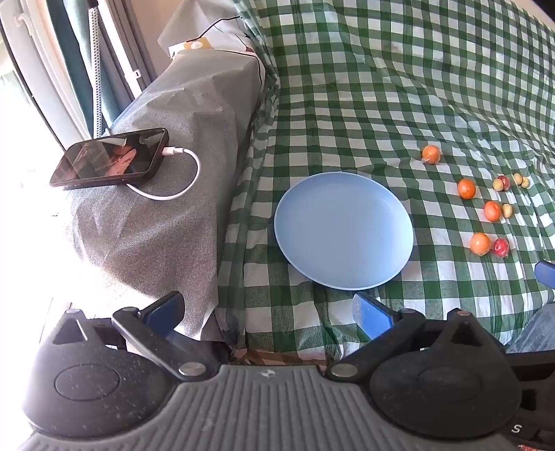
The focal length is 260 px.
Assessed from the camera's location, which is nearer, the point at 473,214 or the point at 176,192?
the point at 176,192

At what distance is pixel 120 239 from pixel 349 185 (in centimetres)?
33.0

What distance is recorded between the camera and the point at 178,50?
485 millimetres

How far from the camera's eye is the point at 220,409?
0.04 metres

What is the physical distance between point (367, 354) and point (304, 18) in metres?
0.70

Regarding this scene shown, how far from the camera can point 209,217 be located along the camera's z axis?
262 millimetres

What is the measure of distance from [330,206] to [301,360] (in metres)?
0.22

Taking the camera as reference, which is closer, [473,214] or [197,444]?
[197,444]

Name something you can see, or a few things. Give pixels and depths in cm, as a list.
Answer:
- grey covered armrest (167, 225): 23.2 cm

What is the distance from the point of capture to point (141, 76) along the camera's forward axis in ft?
2.00

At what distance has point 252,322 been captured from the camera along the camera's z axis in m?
0.30

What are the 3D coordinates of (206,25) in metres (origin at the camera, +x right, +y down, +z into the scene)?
(-0.170, -0.546, 0.509)

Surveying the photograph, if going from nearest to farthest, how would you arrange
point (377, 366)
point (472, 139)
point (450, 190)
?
point (377, 366)
point (450, 190)
point (472, 139)

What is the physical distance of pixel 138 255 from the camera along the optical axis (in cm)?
21.0

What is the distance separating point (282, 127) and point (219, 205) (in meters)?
0.30

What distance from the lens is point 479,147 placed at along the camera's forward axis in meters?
0.45

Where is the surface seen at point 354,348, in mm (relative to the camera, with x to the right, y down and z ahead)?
(101, 141, 275)

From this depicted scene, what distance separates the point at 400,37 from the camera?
1.496ft
